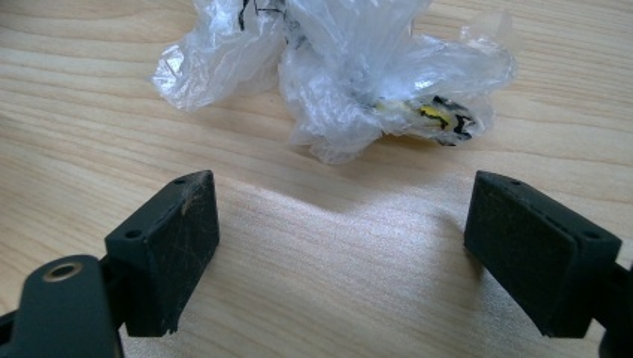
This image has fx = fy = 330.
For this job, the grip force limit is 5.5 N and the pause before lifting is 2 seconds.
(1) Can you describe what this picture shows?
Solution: Two black gripper fingers are open above a light wood-grain surface, with a crumpled clear plastic bag with black and yellow markings lying ahead of them.
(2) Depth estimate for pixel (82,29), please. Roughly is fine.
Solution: 15 cm.
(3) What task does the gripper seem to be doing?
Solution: It seems to be getting ready to pick up a crumpled clear plastic bag.
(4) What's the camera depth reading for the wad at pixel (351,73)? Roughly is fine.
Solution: 9 cm.
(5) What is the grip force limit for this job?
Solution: 5.5 N
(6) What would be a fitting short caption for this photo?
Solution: Crumpled plastic bag before gripper
